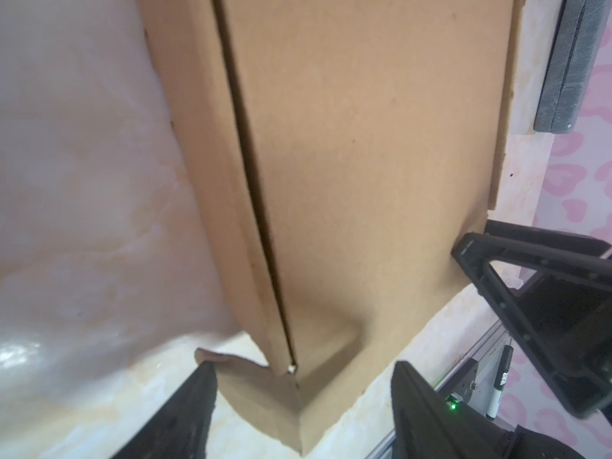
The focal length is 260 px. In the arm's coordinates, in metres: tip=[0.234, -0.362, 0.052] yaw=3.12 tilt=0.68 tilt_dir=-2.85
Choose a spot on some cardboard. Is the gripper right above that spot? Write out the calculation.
Cardboard: at (334, 104)
Going straight down, the gripper lands at: (300, 378)
Error right in the image ≈ 0.005 m
Error up in the image ≈ 0.086 m
Image right, in the arm's axes = (cos(yaw), sin(yaw)) = (cos(3.12), sin(3.12)) = (-1.000, 0.022)
Image up, in the arm's axes = (-sin(yaw), cos(yaw)) = (-0.022, -1.000)
Move = error right × image right + error up × image up = 0.005 × (-1.000, 0.022) + 0.086 × (-0.022, -1.000) = (-0.007, -0.086) m
Target = tip + move = (0.234, -0.362) + (-0.007, -0.086) = (0.227, -0.448) m
Length of the move = √((-0.007)² + (-0.086)²) = 0.086 m
Lined up (within 0.02 m)? 0.086 ≥ 0.02, so no
